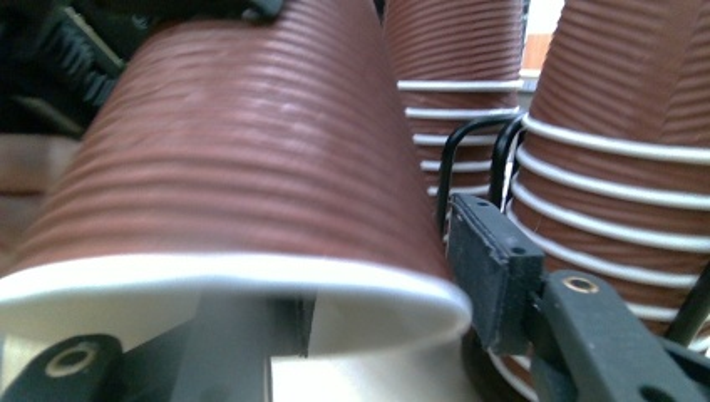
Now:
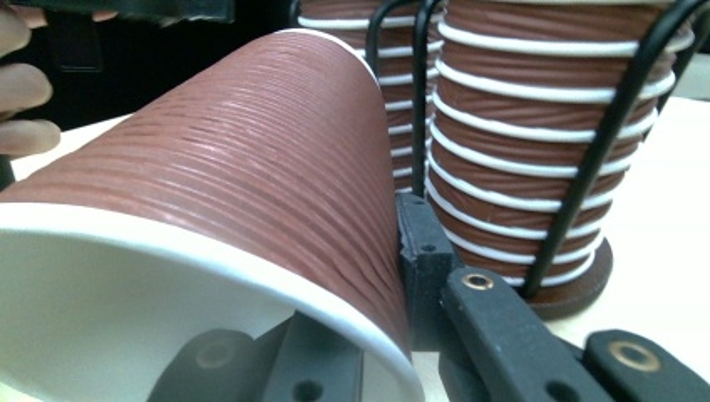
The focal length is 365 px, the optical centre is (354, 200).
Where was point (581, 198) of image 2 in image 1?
[684, 348]
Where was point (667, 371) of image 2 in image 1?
out of view
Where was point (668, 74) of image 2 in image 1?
out of view
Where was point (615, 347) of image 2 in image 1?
out of view
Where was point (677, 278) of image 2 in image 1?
out of view
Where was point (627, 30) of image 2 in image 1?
out of view
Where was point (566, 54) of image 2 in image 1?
[666, 204]
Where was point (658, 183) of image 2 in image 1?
out of view
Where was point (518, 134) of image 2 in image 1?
[609, 272]
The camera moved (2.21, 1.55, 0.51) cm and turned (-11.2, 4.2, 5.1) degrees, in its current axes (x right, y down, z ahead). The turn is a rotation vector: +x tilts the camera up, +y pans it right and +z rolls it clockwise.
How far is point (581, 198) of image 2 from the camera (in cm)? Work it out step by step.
In image 1: (684, 348)
Lens distortion: small
With the camera's turn undone = (684, 348) rotated by (11.2, -4.2, -5.1) degrees = (632, 239)
Disparity in x = 632 − 581 = 51 px
Pixels from centre = 632 − 354 = 278 px
Depth = (focal length × move right − pixels from centre × move ahead) ÷ disparity = (365 × 2.21 − 278 × 0.51) ÷ 51 = (806.65 − 141.78) ÷ 51 = 664.87 ÷ 51 = 13.0 cm
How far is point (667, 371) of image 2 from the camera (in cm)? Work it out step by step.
In image 1: out of view, so can't triangulate
Estimated depth ≈ 5.1 cm
